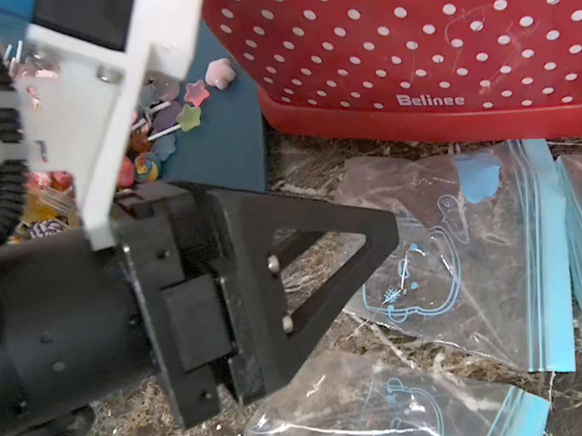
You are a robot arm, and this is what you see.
which one is more distant the surface at <397, 339> or the surface at <562, 350>
Answer in a sentence. Of the surface at <397, 339> and the surface at <562, 350>, the camera is farther from the surface at <397, 339>.
From where this photo was taken, how far away is the surface at <201, 289>? Answer in a sentence. The range from the camera to the surface at <201, 289> is 16.5 cm.
Say the depth of the surface at <432, 269>. Answer in a sentence. From the lens, the surface at <432, 269> is about 32.0 cm away.
how far between the surface at <432, 269> and the surface at <562, 350>
Answer in a sentence. The straight-line distance between the surface at <432, 269> and the surface at <562, 350> is 9.8 cm.
